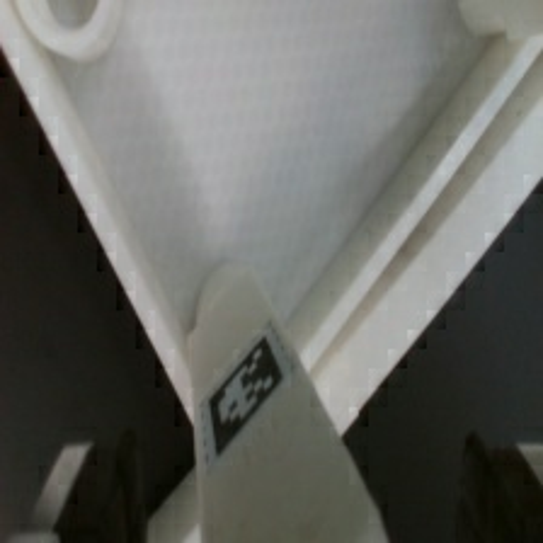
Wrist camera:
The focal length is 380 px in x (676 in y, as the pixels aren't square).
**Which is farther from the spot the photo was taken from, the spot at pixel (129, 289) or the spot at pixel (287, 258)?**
the spot at pixel (287, 258)

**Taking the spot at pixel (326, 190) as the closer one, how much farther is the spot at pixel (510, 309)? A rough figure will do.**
roughly 39 millimetres

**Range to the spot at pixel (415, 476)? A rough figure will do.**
roughly 226 millimetres

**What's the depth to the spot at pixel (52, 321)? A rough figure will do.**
roughly 168 millimetres

